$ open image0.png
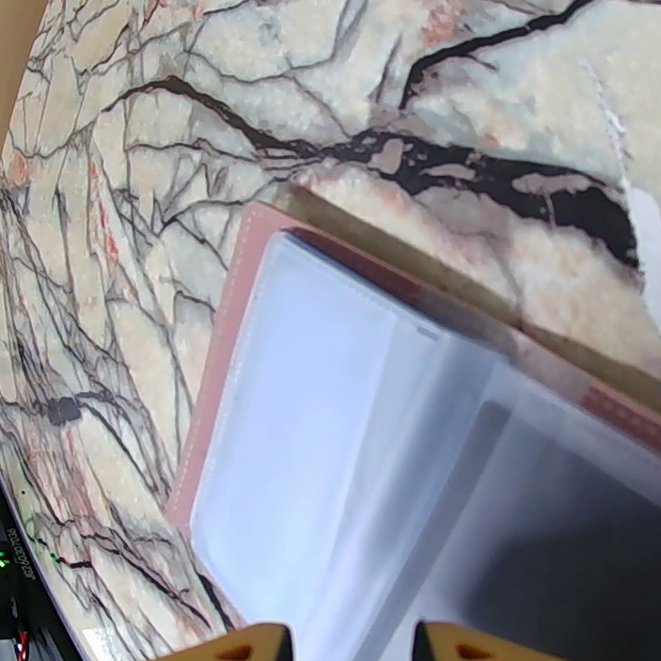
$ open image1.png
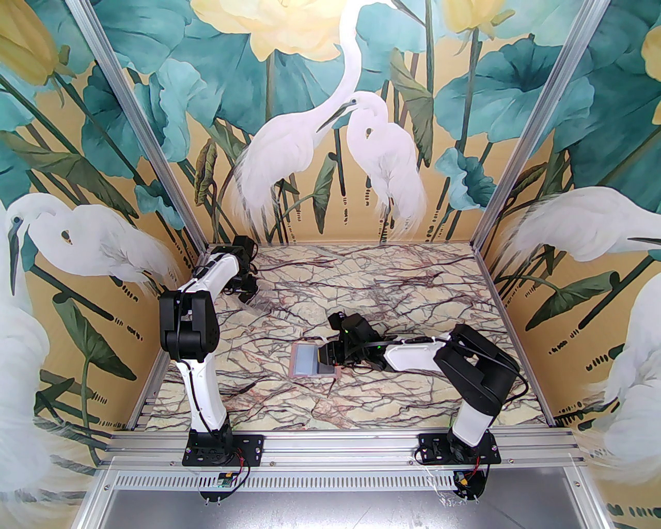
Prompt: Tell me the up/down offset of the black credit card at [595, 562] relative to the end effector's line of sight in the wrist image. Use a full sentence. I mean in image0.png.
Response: Viewed through the wrist-mounted camera, the black credit card at [595, 562] is displaced vertically from the gripper's boresight by 0.005 meters up.

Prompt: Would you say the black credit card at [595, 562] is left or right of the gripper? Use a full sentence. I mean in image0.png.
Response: To center on the black credit card at [595, 562], the arm must translate right.

